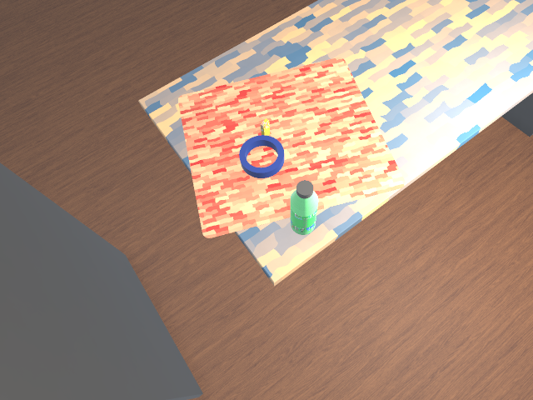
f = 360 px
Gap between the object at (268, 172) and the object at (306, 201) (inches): 4.3
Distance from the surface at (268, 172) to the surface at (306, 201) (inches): 7.6
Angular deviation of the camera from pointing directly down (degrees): 27
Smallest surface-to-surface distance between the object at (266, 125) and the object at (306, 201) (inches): 8.3
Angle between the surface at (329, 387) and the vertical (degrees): 90
